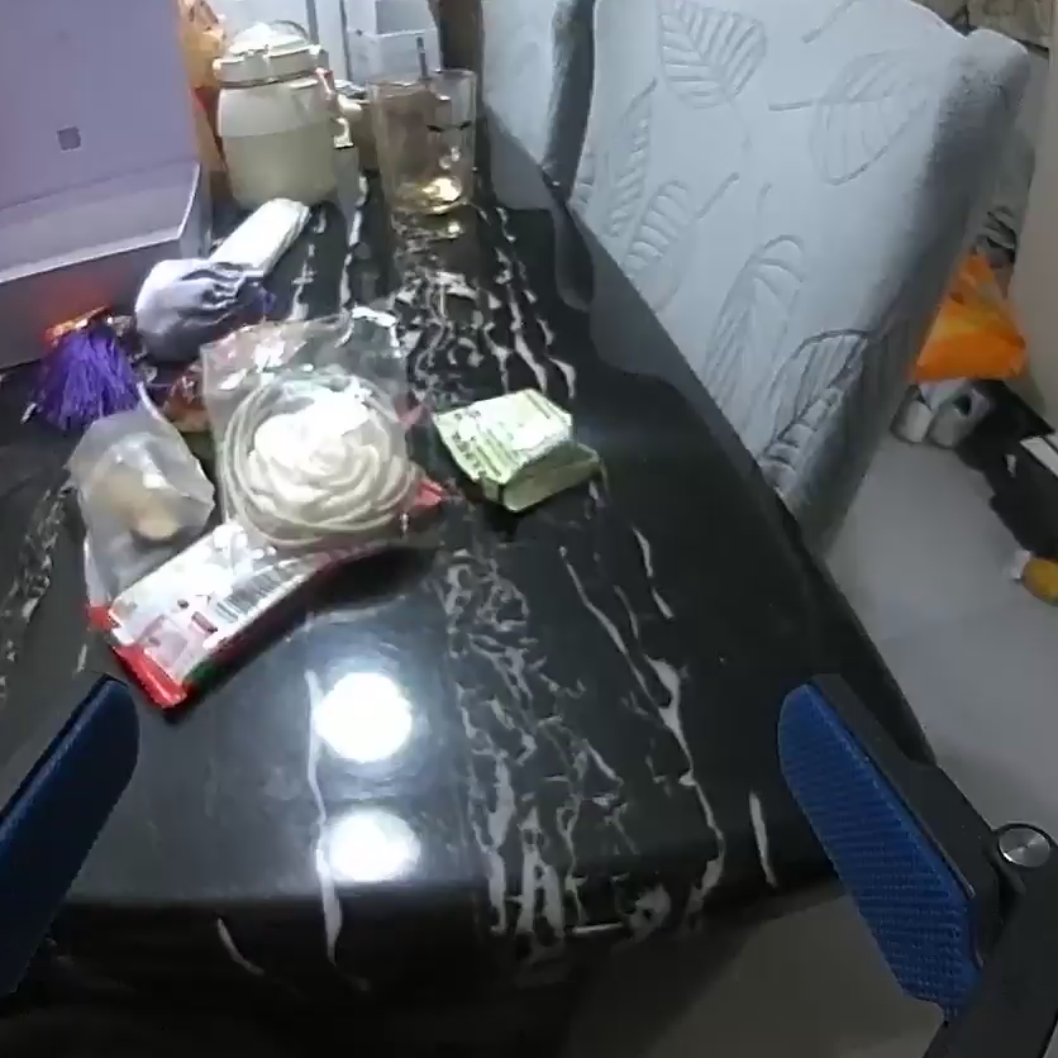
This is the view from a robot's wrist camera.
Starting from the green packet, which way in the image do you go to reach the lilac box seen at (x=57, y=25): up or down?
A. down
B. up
B
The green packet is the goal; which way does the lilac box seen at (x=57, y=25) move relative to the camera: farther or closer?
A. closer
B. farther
A
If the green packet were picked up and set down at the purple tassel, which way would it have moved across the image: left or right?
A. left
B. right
A
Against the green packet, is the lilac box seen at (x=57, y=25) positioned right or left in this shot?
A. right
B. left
B
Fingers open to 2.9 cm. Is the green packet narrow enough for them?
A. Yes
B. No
B
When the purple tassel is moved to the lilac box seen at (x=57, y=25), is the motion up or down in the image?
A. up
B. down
A
